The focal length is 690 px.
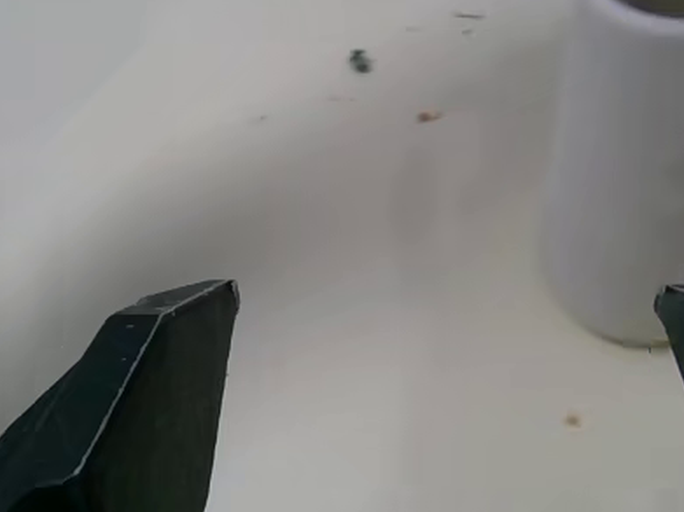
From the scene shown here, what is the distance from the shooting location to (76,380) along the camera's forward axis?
7.0cm

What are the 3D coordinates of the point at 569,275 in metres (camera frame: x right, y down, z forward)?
(0.091, 0.008, 0.271)

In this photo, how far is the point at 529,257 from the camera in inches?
12.19

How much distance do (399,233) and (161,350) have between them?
10.25 inches

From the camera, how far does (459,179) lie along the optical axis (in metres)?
0.344

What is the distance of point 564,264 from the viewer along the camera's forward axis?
272 millimetres

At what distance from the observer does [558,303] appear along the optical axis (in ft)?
0.962

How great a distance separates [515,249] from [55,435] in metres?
0.272

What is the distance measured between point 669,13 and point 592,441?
155mm

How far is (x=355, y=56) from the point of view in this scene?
0.416 meters

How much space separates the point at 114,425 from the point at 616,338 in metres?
0.252

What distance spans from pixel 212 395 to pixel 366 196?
0.853 ft

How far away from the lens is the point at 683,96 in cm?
18.8

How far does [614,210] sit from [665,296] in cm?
14.0

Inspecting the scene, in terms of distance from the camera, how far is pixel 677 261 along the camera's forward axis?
0.777 feet

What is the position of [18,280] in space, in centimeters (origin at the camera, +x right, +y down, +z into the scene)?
(-16.2, 1.2, 35.8)

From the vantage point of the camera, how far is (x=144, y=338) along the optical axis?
7.4 cm

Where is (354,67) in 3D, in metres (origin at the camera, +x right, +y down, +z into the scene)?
(0.008, -0.113, 0.410)
